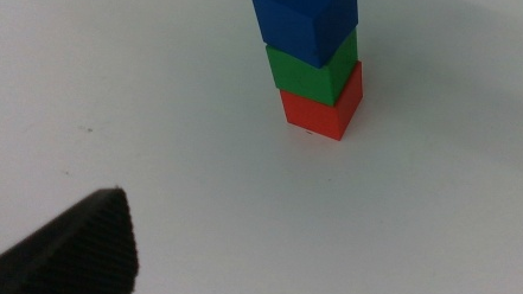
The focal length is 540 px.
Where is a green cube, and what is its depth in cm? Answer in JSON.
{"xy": [316, 83], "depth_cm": 39.2}
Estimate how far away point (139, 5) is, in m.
0.540
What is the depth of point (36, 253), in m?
0.089
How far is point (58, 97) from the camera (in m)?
0.487
